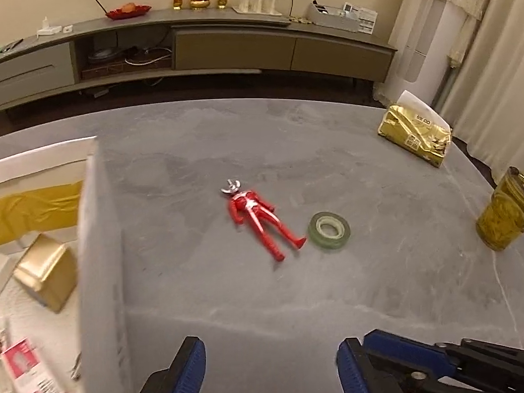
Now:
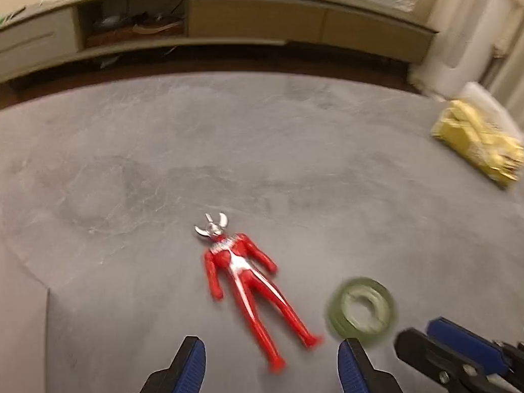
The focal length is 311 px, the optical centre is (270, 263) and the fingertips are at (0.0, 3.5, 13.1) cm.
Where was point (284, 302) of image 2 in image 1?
[280, 222]
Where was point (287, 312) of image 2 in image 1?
[283, 229]
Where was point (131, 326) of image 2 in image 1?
[185, 243]
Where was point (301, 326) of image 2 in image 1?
[292, 236]
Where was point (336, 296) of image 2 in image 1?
[312, 221]
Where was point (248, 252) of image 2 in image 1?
[255, 200]
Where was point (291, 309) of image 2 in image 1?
[284, 226]
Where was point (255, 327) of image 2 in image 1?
[264, 237]
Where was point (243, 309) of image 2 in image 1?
[256, 227]
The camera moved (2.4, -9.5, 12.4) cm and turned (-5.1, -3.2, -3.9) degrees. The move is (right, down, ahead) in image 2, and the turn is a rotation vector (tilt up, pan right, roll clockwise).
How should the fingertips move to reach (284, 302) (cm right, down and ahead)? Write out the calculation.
Match in image 1: (280, 222)
Lens distortion: small
With the camera's turn undone = (280, 222) rotated by (5.1, 3.2, 3.9) degrees = (302, 195)
Shift in y = 195 - 302 = -107 px
Pixels from centre = 195 - 263 = -68 px
Depth = (focal length * move down - pixels from centre * move ahead) / shift = (311 * (-9.5) - (-68) * 12.4) / (-107) = (-2954.5 - (-843.2)) / (-107) = -2111.3 / (-107) = 19.7 cm
Right of the camera = (x - centre x) * depth / focal length = (284 - 270) * 19.7 / 311 = 0.9 cm
Down from the camera = (y - centre y) * depth / focal length = (302 - 263) * 19.7 / 311 = 2.5 cm
Offset = (right, down, depth) - fingertips = (0.9, 2.5, 19.7) - (0.0, 3.5, 13.1) = (0.9, -1.0, 6.6) cm
Between the fingers? no
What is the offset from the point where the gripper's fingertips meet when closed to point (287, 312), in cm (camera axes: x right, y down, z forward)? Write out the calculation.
Match in image 1: (283, 229)
Lens distortion: small
With the camera's turn undone = (283, 229) rotated by (5.1, 3.2, 3.9) degrees = (304, 202)
Shift in y = 202 - 312 = -110 px
Pixels from centre = 202 - 263 = -61 px
Depth = (focal length * move down - pixels from centre * move ahead) / shift = (311 * (-9.5) - (-61) * 12.4) / (-110) = (-2954.5 - (-756.4)) / (-110) = -2198.1 / (-110) = 20.0 cm
Right of the camera = (x - centre x) * depth / focal length = (287 - 270) * 20.0 / 311 = 1.1 cm
Down from the camera = (y - centre y) * depth / focal length = (312 - 263) * 20.0 / 311 = 3.2 cm
Offset = (right, down, depth) - fingertips = (1.1, 3.2, 20.0) - (0.0, 3.5, 13.1) = (1.1, -0.3, 6.9) cm
Between the fingers? no
